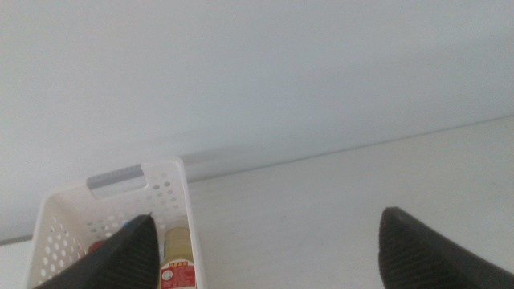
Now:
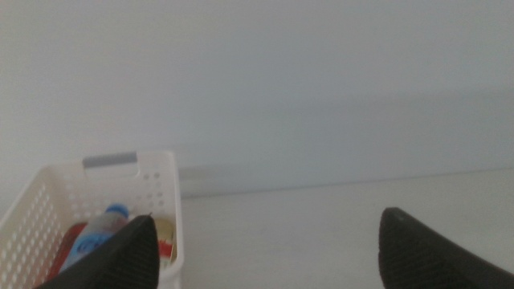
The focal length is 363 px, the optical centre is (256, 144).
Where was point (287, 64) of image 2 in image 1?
[297, 33]
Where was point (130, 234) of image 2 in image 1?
on the gripper
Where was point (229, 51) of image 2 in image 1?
[226, 30]
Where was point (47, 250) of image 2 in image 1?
hidden
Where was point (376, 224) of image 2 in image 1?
[400, 195]
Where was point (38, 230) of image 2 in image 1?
[60, 263]
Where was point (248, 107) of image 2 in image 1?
[255, 85]
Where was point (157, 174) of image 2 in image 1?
[168, 184]
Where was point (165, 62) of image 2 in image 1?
[154, 52]
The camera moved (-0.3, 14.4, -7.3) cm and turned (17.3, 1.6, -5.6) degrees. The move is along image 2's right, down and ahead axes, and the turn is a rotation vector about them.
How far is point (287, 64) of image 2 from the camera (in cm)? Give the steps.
Match in image 1: (297, 33)
Lens distortion: small
With the camera's turn undone = (297, 33) rotated by (-17.3, -1.6, 5.6) degrees = (290, 150)
Disparity in y = 150 - 64 = 86 px
Pixels from centre = 150 - 144 = 6 px
Depth = (focal length × move down - pixels from centre × move ahead) / disparity = (363 × 14.4 - 6 × (-7.3)) / 86 = (5227.2 - (-43.8)) / 86 = 5271 / 86 = 61.3 cm
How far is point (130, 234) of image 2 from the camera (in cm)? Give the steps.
Match in image 1: it moves with the camera, so can't triangulate
Depth by eye ≈ 10.1 cm
